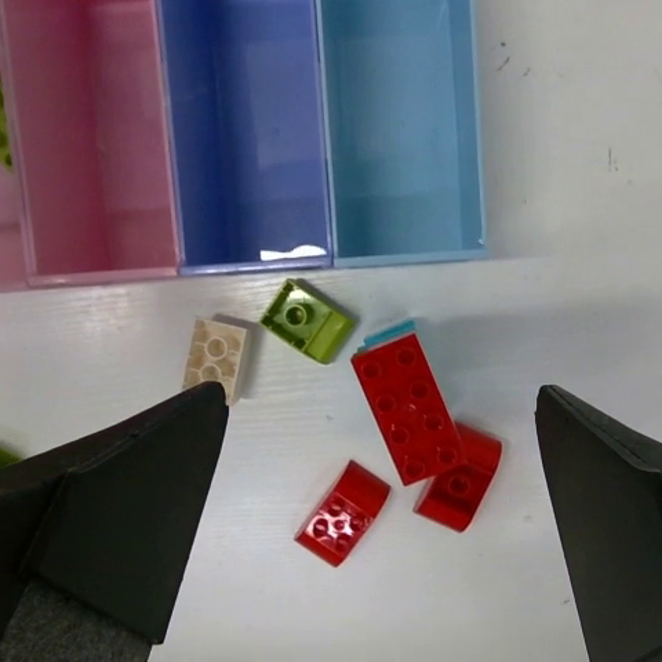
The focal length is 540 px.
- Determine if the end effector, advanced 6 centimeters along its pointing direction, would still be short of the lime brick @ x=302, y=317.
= yep
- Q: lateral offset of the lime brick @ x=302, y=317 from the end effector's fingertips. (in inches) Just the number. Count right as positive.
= -2.1
